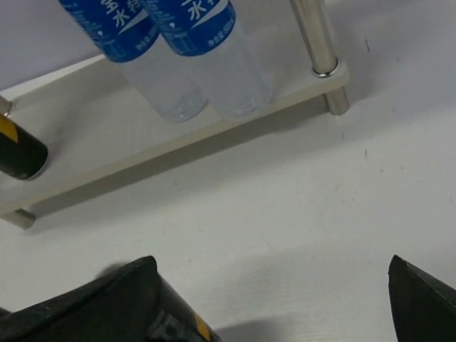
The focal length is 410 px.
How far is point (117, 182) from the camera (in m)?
0.542
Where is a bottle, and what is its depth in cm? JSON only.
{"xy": [189, 5], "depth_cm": 30.5}
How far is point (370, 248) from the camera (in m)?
0.389
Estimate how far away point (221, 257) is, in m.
0.439
